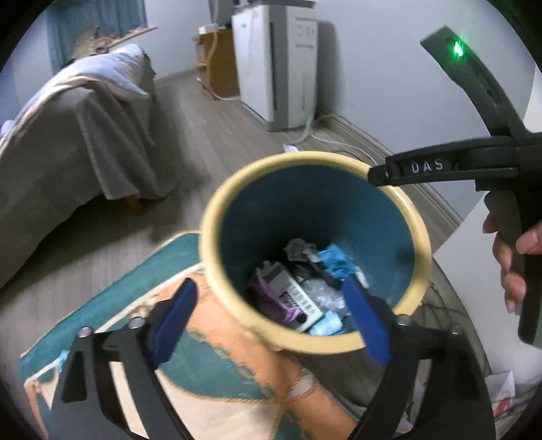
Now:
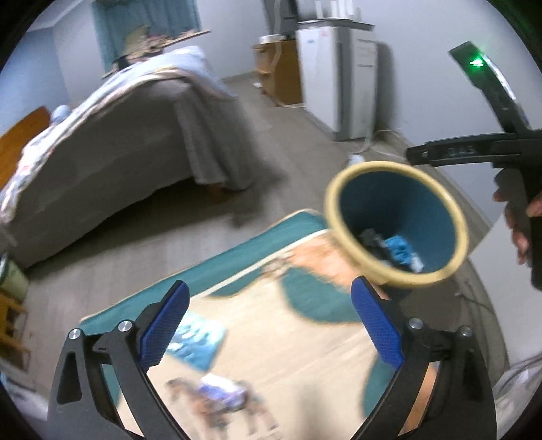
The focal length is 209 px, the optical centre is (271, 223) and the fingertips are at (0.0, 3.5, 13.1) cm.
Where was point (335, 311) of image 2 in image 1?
[212, 381]
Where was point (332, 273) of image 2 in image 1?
[208, 328]
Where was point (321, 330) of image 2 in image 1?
[195, 402]
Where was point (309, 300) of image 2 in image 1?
[178, 362]
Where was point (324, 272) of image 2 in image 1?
[198, 326]
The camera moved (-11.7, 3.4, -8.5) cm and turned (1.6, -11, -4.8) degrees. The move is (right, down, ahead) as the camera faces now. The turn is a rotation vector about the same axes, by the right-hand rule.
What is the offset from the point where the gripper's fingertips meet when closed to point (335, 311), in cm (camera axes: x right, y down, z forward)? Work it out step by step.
Same point in image 1: (212, 381)
Lens distortion: too large to triangulate
Estimated depth ≈ 23.3 cm
Right of the camera ≈ 7.9 cm
Down from the camera ≈ 10.8 cm
Offset = (right, down, depth) - fingertips = (7.9, 10.8, 23.3) - (0.0, 3.5, 13.1) = (7.9, 7.3, 10.2) cm
Between the fingers? no
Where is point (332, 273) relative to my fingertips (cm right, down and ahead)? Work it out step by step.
Same point in image 1: (208, 328)
Lens distortion: too large to triangulate
Estimated depth ≈ 26.5 cm
Right of the camera ≈ 8.2 cm
Down from the camera ≈ 6.7 cm
Offset = (right, down, depth) - fingertips = (8.2, 6.7, 26.5) - (0.0, 3.5, 13.1) = (8.2, 3.2, 13.4) cm
Between the fingers? no
